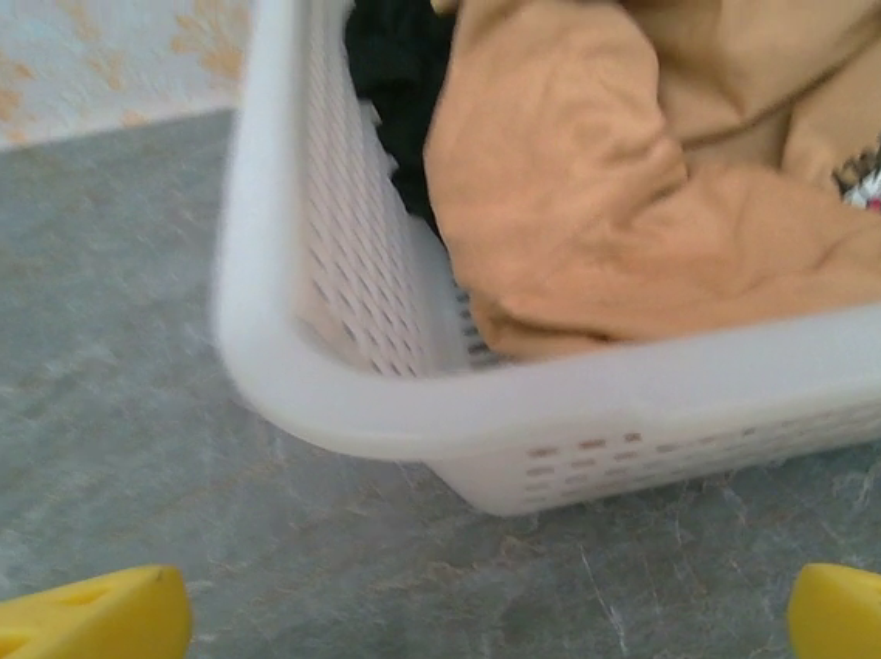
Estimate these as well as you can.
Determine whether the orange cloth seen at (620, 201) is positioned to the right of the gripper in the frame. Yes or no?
Yes
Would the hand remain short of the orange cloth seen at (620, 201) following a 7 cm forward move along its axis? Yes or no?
Yes
